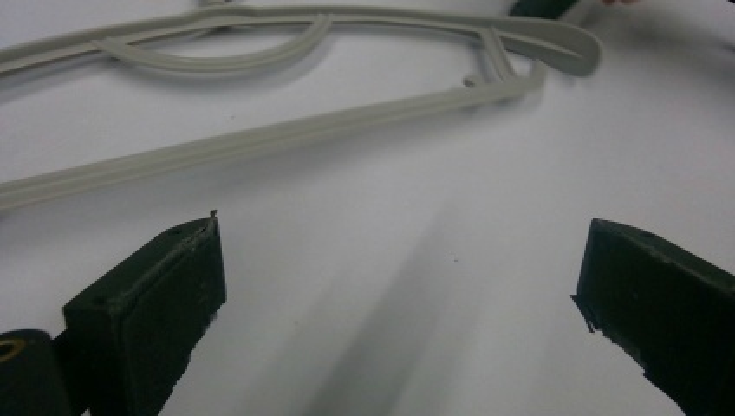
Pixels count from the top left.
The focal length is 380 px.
<question>What is the distance between the camera and the point at (97,392)?
A. 15.8 inches B. 8.3 inches C. 2.3 inches D. 4.3 inches</question>
<answer>C</answer>
<question>Please tell me the depth of the point at (177,191) as seen from the camera.
A. 6.5 inches B. 9.1 inches</question>
<answer>A</answer>
<question>Which is nearer to us in this shot, the point at (44,169) or the point at (18,319)?
A. the point at (44,169) B. the point at (18,319)</question>
<answer>B</answer>
<question>Which is the more faraway one, the point at (491,68) or the point at (576,175)?
A. the point at (576,175) B. the point at (491,68)</question>
<answer>B</answer>
<question>Tell me if the point at (340,120) is nearer to the camera than 5 inches.
A. Yes B. No</question>
<answer>B</answer>
<question>how far the point at (44,169) from the point at (97,392)
A. 11.1 inches B. 5.8 inches</question>
<answer>B</answer>
